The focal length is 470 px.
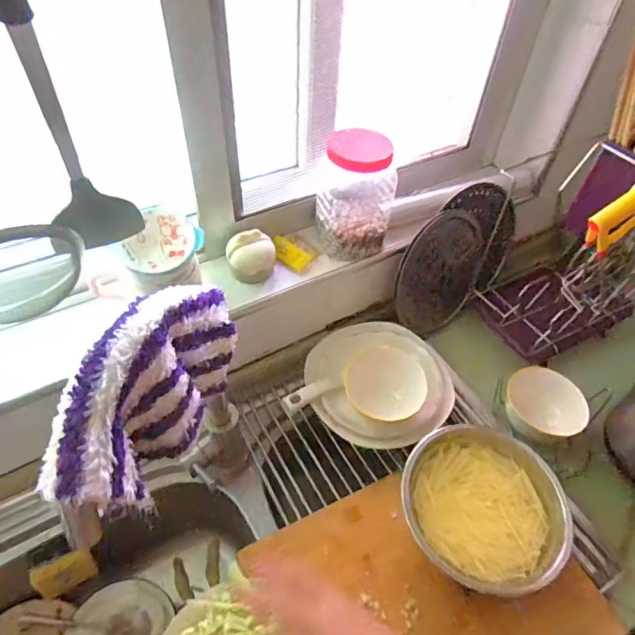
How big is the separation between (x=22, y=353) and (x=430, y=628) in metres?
0.60

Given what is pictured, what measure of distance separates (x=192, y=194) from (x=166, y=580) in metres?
0.59

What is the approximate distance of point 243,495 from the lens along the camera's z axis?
649mm

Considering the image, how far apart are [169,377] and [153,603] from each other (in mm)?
509

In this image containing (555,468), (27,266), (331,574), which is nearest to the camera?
(27,266)

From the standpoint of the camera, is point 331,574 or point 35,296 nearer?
point 35,296

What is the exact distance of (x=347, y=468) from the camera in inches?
26.20

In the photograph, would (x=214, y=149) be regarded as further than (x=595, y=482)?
No

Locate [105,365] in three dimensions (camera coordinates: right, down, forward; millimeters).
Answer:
(-140, 32, 314)

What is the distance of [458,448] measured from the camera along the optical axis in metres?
0.61

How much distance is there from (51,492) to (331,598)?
9.51 inches

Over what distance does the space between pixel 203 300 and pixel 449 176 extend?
655 mm

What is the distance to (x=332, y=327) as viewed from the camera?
0.78 metres

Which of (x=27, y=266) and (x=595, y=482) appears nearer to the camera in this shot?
(x=27, y=266)

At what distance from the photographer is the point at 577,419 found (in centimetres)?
65.5

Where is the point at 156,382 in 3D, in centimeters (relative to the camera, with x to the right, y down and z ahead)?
(-11.8, 4.7, 34.7)

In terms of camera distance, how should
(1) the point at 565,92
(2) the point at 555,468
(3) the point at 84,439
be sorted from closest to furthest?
1. (3) the point at 84,439
2. (2) the point at 555,468
3. (1) the point at 565,92

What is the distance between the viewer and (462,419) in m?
0.72

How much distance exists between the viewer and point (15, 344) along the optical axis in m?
0.61

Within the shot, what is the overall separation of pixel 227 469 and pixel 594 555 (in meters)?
0.49

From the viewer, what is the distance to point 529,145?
83.2cm

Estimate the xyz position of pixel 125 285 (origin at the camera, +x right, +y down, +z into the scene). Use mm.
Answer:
(-245, -41, 604)

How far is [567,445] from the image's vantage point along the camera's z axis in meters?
0.70
